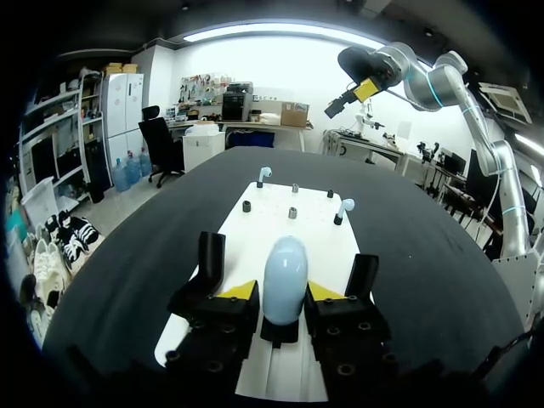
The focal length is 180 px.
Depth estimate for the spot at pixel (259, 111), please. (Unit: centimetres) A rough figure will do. 244
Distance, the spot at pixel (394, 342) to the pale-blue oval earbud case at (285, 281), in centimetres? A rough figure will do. 12
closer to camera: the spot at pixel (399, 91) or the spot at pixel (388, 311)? spot at pixel (388, 311)
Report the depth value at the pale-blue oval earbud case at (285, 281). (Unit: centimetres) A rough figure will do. 9
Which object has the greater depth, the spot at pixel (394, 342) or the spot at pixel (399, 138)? spot at pixel (399, 138)
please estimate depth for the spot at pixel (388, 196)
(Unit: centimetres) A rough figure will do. 37
